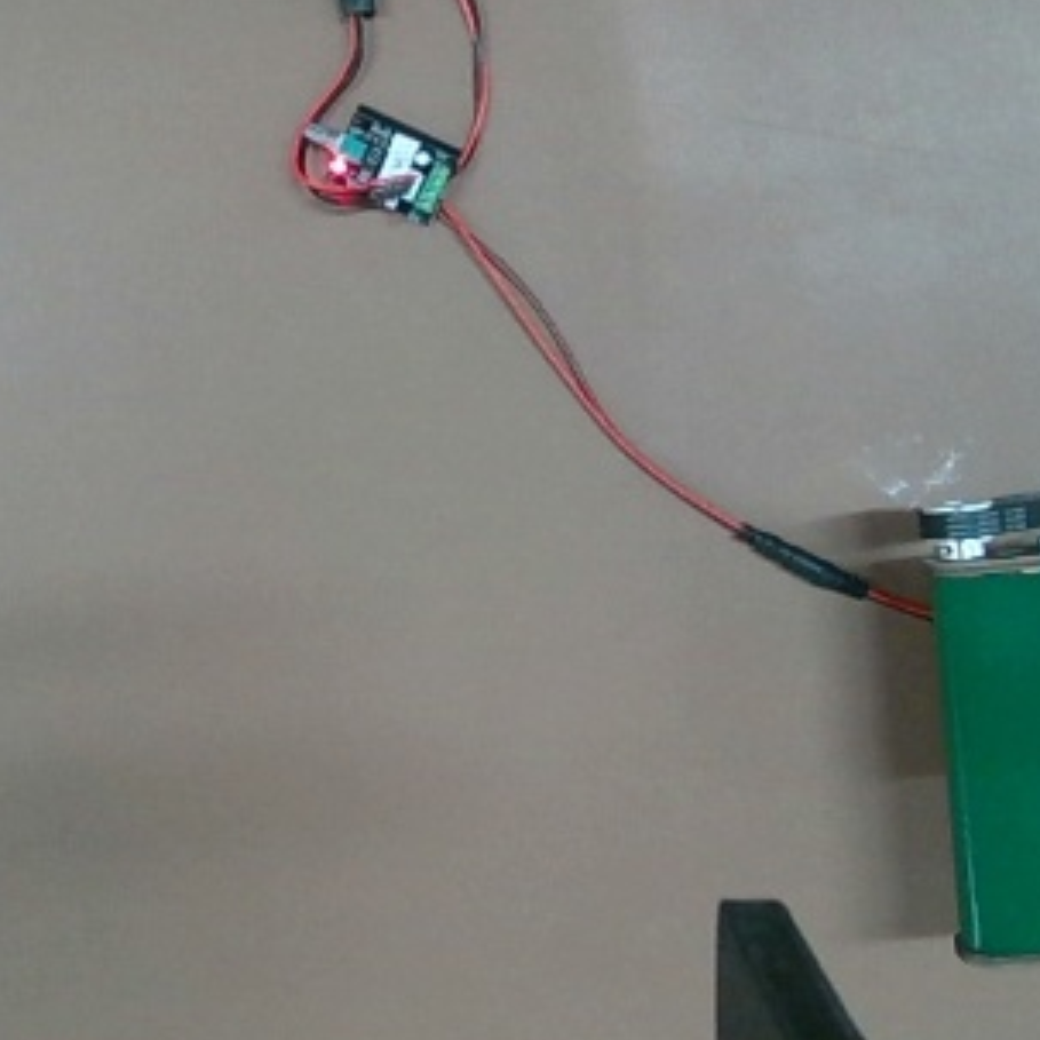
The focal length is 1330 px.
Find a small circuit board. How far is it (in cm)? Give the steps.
Pixel: (386, 159)
Opposite edges: (339, 140), (445, 189)
Apparent span = √((445 - 339)² + (189 - 140)²) = 117 px
Physical span ≈ 5.0 cm
Distance from the camera = focal length · physical span / apparent span = 1330 · 5.0 / 117 = 56.8 cm
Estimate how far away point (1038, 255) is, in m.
0.56
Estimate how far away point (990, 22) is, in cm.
55.6
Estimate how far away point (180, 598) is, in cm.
59.2
